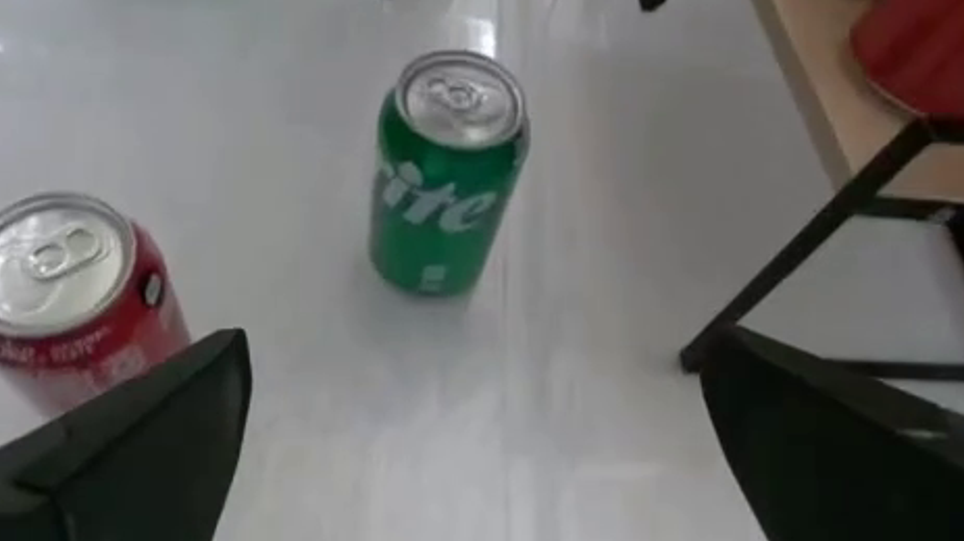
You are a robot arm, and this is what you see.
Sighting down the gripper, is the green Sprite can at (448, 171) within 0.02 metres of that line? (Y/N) Y.
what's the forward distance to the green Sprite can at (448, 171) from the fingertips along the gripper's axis 0.17 metres.
